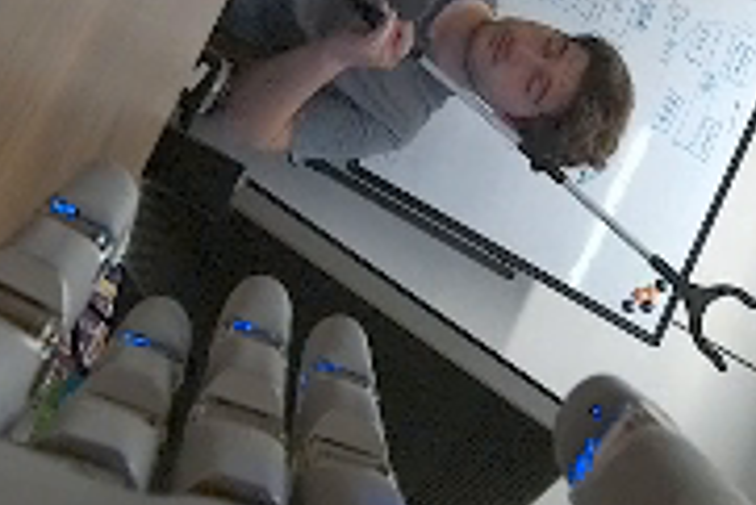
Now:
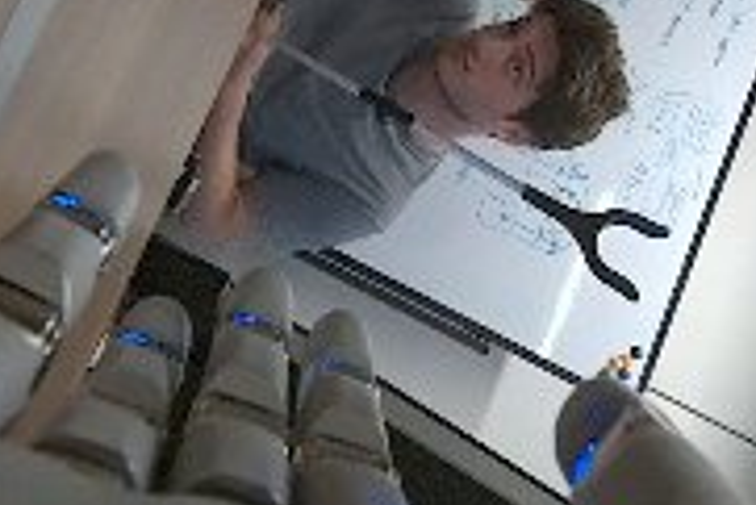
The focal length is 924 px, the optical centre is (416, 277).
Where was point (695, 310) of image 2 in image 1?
[724, 245]
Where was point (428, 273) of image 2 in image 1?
[453, 194]
